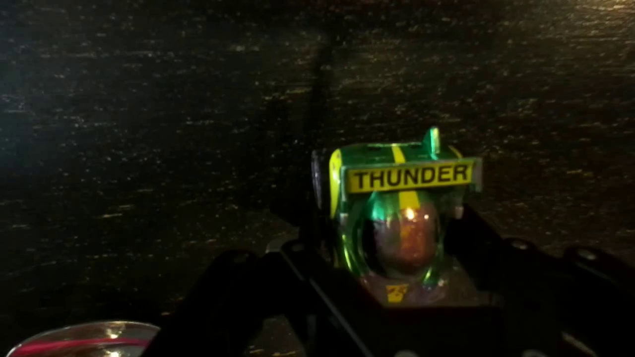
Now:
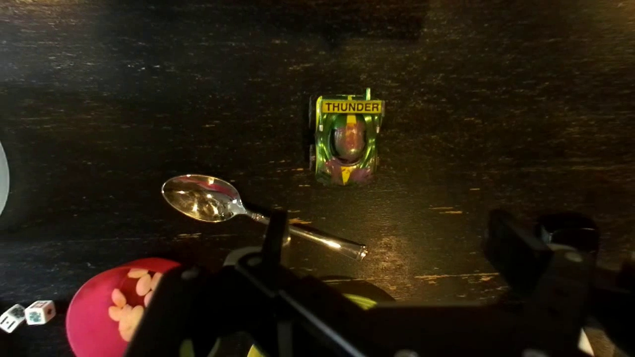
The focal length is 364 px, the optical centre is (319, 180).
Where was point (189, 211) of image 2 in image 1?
out of view
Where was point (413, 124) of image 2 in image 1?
[486, 186]
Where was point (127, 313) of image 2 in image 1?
out of view
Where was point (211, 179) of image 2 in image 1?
[118, 326]
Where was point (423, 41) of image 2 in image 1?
[502, 44]
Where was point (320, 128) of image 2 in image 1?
[342, 218]
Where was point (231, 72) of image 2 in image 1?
[149, 109]
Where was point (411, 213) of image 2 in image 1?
hidden
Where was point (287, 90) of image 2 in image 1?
[264, 140]
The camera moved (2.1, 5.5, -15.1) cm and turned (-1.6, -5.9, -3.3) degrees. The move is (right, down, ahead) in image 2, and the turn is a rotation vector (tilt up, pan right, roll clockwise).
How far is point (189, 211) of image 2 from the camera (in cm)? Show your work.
In image 1: out of view, so can't triangulate
Depth ≈ 32.2 cm
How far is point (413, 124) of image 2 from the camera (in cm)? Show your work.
In image 1: (486, 186)
Lens distortion: small
With the camera's turn undone = (486, 186) rotated by (1.6, 5.9, 3.3) degrees = (533, 187)
Disparity in x = 533 - 413 = 120 px
Pixels from centre = 533 - 319 = 214 px
Depth = (focal length × move right - pixels from centre × move ahead) / disparity = (364 × 2.1 - 214 × (-15.1)) / 120 = (764.4 - (-3231.4)) / 120 = 3995.8 / 120 = 33.3 cm
